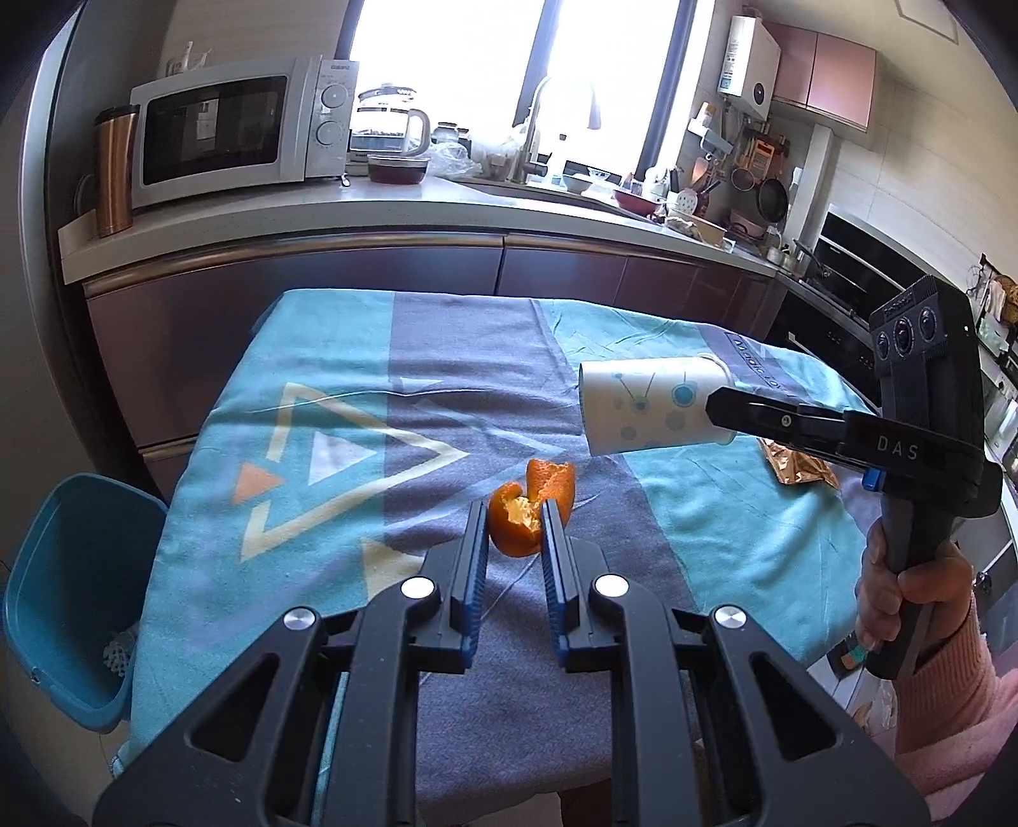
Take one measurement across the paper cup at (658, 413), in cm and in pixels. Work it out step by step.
Physical size ~ 4.6 cm
Opposite edges: (655, 358), (660, 447)
Size in pixels = sqrt((660 - 655)**2 + (447 - 358)**2) = 89 px
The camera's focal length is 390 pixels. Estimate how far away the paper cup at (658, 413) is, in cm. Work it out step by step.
Depth = focal length * physical size / size in pixels = 390 * 4.6 / 89 = 20.2 cm
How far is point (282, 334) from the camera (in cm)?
30.6
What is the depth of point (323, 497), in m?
0.195
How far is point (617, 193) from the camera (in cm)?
114.3
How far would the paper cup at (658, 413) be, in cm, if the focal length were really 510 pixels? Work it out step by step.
Depth = focal length * physical size / size in pixels = 510 * 4.6 / 89 = 26.4 cm
